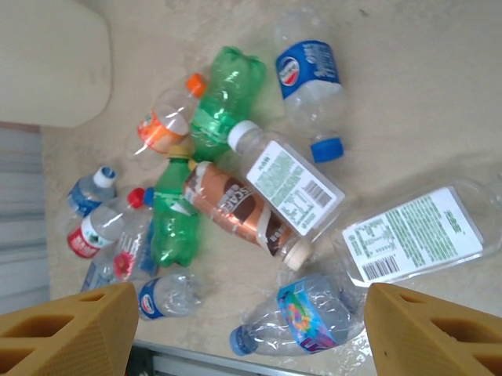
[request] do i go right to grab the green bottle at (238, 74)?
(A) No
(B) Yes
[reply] A
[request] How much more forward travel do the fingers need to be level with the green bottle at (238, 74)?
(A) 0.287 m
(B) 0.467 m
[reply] A
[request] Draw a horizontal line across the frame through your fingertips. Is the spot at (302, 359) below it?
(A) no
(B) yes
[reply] B
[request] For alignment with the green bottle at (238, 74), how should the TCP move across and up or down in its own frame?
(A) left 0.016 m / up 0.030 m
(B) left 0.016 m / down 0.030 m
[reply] A
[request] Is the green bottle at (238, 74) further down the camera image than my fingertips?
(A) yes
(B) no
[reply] B
